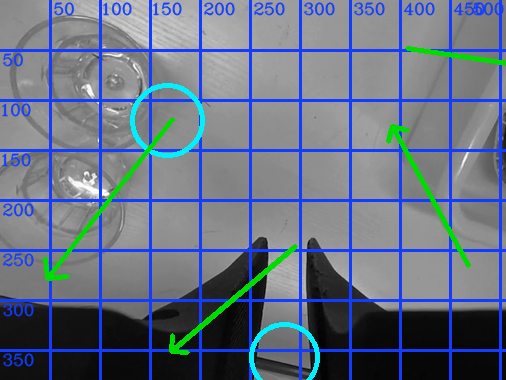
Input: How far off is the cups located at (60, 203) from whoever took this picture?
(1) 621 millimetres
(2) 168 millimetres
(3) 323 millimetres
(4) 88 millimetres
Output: (3)
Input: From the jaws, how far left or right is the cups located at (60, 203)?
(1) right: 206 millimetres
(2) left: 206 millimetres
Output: (2)
